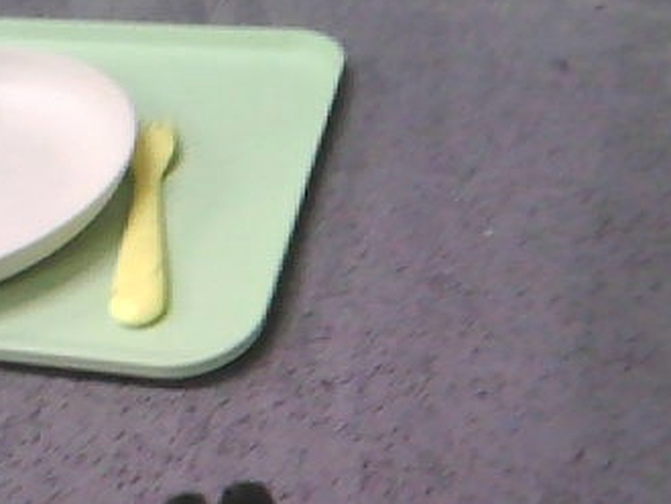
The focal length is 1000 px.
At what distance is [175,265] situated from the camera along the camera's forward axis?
416mm

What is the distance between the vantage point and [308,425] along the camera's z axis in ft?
1.14

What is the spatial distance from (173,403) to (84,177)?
15.0 cm

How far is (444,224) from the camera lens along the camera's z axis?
17.36 inches

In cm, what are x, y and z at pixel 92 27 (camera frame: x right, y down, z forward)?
(-14.2, -13.2, 58.1)

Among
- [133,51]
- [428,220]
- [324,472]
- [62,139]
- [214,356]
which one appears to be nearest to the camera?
[324,472]

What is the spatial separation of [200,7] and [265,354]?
323 millimetres

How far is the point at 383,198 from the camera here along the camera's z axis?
0.46 metres

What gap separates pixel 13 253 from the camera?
0.38 m

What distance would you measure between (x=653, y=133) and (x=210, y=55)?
236 mm

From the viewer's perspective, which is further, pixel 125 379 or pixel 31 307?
pixel 31 307

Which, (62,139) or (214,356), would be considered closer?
(214,356)

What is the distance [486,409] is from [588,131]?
19.6cm

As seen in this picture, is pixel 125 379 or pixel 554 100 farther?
pixel 554 100

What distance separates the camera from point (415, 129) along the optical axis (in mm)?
505

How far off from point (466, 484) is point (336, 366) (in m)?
0.07

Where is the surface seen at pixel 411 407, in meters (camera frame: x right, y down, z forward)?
(0.026, 0.054, 0.354)

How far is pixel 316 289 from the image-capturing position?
0.41 metres

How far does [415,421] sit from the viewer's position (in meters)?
0.35

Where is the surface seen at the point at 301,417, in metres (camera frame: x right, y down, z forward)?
(-0.012, 0.058, 0.350)

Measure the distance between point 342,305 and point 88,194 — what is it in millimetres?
133

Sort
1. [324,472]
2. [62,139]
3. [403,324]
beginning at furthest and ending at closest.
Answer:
[62,139] → [403,324] → [324,472]

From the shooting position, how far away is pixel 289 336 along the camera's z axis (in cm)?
38.4
